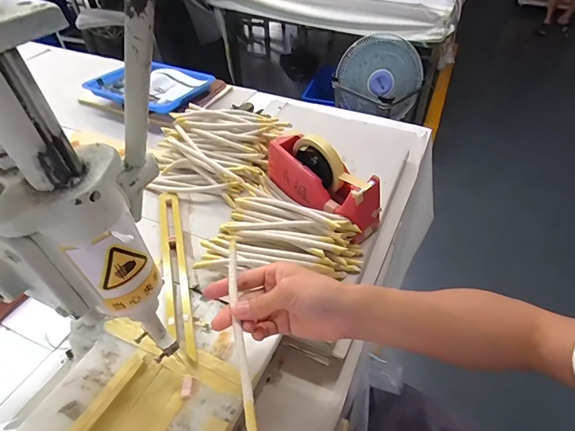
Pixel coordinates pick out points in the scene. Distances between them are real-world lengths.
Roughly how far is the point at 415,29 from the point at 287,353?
1.617 metres

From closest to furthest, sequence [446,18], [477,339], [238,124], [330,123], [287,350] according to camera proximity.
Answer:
1. [477,339]
2. [287,350]
3. [238,124]
4. [330,123]
5. [446,18]

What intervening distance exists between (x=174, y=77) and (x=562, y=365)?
3.262ft

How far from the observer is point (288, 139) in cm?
57.8

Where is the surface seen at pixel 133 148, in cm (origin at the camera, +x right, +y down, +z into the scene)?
(-13.5, -5.9, 32.6)

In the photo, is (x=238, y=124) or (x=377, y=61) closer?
(x=238, y=124)

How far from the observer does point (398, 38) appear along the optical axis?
155.1 cm

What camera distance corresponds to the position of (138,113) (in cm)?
29.4

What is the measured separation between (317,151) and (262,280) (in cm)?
22.7

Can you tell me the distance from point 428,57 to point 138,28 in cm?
183.5

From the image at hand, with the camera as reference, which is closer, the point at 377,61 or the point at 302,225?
the point at 302,225

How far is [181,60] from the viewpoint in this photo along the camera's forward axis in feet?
5.899

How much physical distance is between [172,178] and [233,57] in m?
1.660

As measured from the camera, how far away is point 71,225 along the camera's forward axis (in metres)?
0.240

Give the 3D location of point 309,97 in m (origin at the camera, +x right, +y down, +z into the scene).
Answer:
(0.134, -0.684, 2.051)

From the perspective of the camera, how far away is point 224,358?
16.74 inches

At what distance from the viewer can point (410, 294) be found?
37.6cm

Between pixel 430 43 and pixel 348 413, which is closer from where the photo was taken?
pixel 348 413

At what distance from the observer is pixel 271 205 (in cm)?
55.0

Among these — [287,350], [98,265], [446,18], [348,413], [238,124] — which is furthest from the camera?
[446,18]

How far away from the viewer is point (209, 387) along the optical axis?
0.405m

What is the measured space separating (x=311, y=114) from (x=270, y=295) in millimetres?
615

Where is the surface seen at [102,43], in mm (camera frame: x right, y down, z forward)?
(-1116, -1045, 2245)
